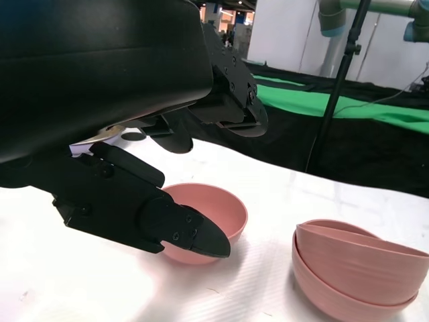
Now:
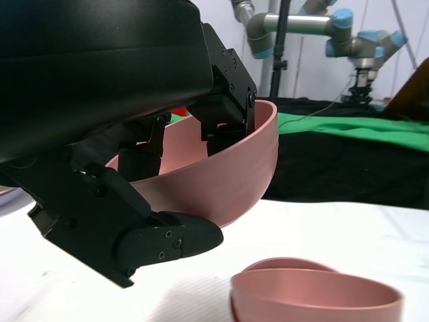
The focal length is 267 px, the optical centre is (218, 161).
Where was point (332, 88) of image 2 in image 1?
[404, 75]
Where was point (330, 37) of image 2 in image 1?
[412, 19]
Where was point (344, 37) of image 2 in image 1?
[427, 21]
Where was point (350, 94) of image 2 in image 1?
[422, 83]
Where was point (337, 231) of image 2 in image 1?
[382, 213]
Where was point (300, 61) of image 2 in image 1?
[372, 42]
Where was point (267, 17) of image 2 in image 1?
out of view
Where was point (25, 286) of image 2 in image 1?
hidden
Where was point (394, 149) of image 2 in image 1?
out of view
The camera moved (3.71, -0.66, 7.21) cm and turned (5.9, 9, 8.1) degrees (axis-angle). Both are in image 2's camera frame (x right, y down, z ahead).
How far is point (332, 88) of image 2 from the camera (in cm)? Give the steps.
In image 1: (404, 75)
Lens distortion: small
Corrected for the turn = (404, 75) rotated by (-5.9, -9, -8.1) degrees = (333, 91)
Parallax in y = 91 − 88 = 3 px, too small to triangulate
Estimated depth ≈ 169.0 cm
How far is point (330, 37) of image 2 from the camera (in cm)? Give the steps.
In image 1: (412, 19)
Lens distortion: small
Corrected for the turn = (412, 19) rotated by (-5.9, -9, -8.1) degrees = (330, 43)
Parallax in y = 43 − 37 = 6 px, too small to triangulate
Estimated depth ≈ 106.3 cm
